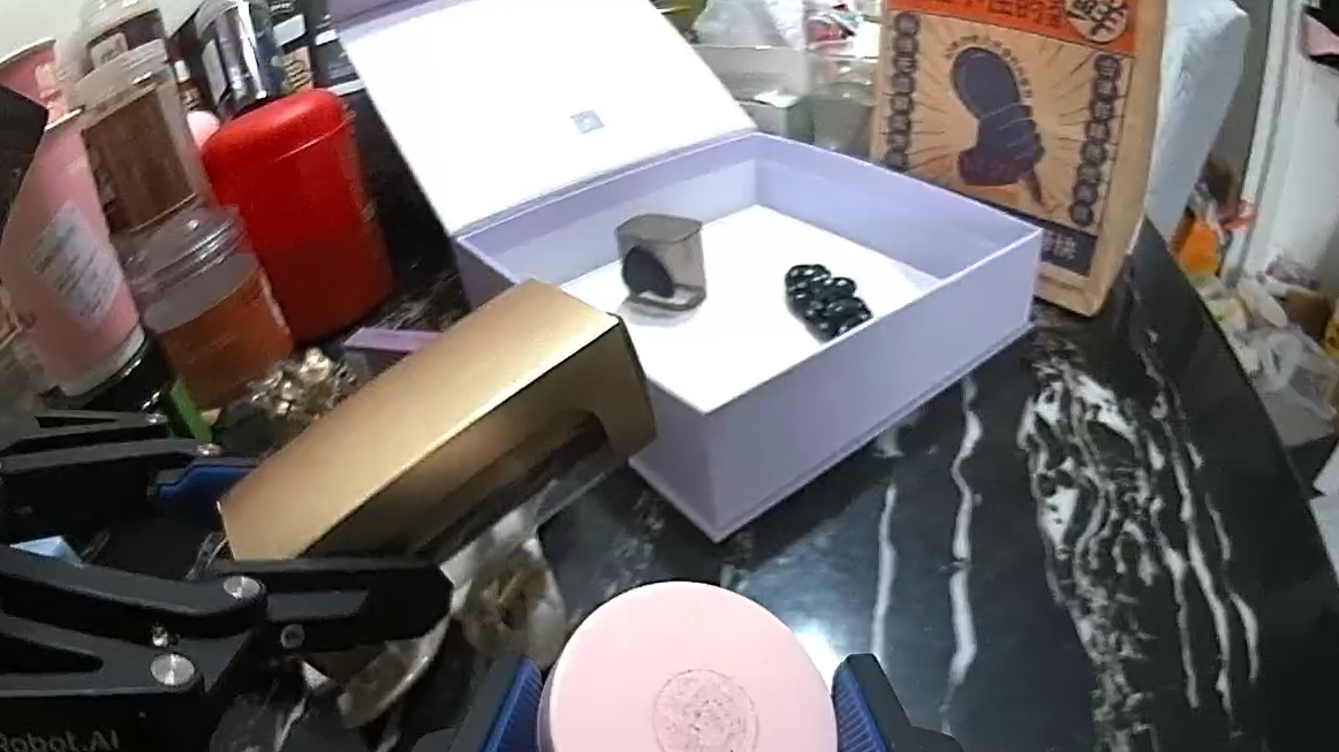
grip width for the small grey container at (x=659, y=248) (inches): 1.7
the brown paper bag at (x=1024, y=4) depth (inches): 10.5
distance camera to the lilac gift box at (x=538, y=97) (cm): 39.6
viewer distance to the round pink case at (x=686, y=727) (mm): 104
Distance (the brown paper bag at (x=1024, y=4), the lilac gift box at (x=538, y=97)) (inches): 11.5
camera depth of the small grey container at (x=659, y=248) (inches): 13.8
